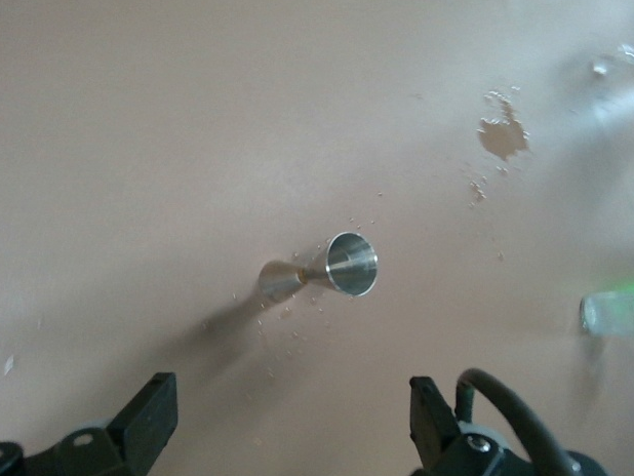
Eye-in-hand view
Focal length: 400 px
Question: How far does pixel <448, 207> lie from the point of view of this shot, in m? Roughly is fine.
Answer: around 0.55 m

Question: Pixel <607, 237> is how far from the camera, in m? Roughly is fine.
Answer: around 0.83 m

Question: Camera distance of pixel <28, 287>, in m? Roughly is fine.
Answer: around 0.28 m

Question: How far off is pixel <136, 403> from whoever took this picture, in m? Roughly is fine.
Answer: around 0.13 m

